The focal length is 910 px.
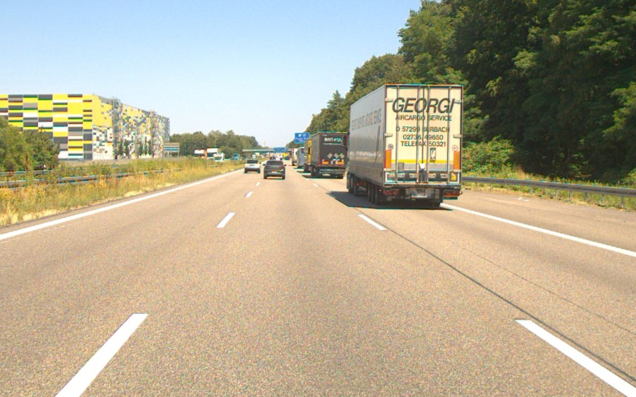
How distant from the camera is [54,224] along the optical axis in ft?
68.0

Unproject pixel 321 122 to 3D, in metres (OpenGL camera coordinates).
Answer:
(0.32, 6.33, -79.72)

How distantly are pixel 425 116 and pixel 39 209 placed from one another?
39.8 feet

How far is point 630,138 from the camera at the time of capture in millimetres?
69129

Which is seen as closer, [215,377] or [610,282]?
[215,377]

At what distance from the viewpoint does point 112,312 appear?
8863 millimetres

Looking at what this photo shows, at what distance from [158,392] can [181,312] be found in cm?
303

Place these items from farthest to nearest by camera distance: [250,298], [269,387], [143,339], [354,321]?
[250,298] > [354,321] > [143,339] > [269,387]

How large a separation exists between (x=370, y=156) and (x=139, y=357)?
1105 inches

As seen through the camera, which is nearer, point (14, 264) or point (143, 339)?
point (143, 339)

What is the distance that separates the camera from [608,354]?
750cm

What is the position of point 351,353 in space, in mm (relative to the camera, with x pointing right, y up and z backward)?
(267, -1166, -7217)

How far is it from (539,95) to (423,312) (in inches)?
2836

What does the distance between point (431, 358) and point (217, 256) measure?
756 cm

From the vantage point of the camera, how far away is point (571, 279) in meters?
12.0

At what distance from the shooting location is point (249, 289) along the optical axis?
1063 centimetres

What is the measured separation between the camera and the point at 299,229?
65.4ft

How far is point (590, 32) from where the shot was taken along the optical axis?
69.9 meters

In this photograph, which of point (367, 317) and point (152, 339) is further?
point (367, 317)

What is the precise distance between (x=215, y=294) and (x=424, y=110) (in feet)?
64.2

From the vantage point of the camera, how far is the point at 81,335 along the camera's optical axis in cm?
772

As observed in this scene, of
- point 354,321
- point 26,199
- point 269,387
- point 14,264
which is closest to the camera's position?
point 269,387

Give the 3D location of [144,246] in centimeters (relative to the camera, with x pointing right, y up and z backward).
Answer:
(-303, -79, -1590)
